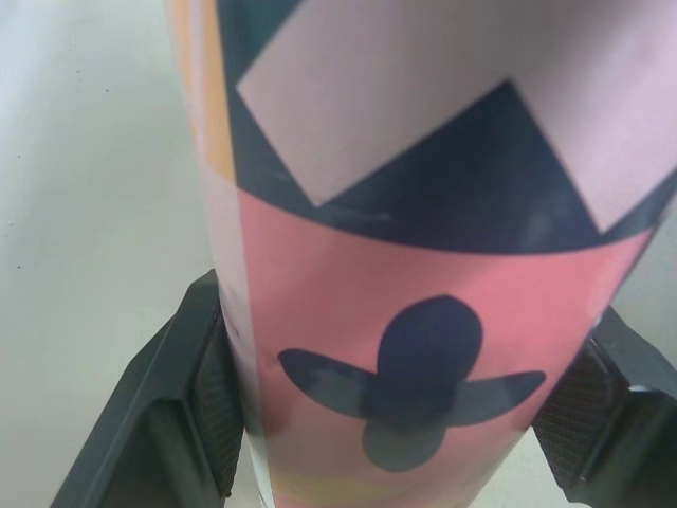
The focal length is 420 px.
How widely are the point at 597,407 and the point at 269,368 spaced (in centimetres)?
4.8

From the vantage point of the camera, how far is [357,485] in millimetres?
64

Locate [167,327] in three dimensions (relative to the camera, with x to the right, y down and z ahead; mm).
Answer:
(-27, 12, 65)

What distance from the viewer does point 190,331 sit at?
63 millimetres

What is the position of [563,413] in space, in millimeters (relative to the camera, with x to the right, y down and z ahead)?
(35, 26, 66)

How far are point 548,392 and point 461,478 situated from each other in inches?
0.79

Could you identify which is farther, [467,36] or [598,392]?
[598,392]

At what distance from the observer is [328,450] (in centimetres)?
6.0

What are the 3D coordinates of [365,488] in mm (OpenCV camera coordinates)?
(4, 37, 64)

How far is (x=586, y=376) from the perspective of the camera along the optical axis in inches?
2.41

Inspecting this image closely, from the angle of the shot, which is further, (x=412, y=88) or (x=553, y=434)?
(x=553, y=434)

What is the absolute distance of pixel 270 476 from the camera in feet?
0.24

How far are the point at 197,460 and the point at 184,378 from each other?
14mm

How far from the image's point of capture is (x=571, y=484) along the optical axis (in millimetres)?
66

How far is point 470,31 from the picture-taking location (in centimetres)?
3.7

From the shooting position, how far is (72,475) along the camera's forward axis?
0.05m

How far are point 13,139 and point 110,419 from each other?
158 millimetres

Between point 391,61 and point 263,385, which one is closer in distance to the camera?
point 391,61

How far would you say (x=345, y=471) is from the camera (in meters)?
0.06
